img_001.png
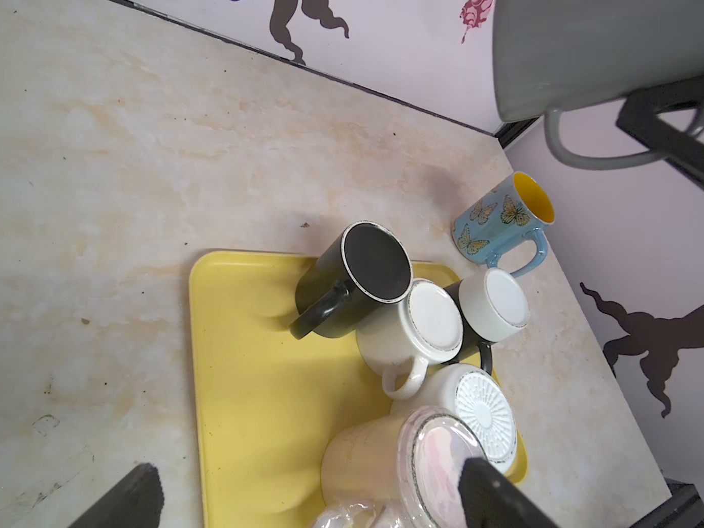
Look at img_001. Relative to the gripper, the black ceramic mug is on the right.
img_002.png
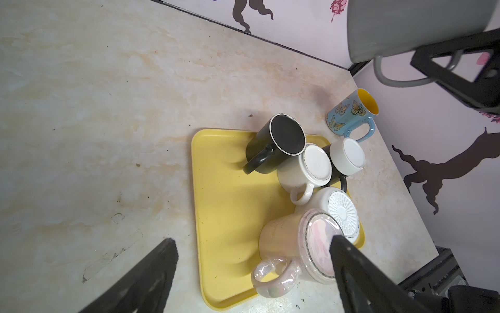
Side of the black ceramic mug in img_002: right.
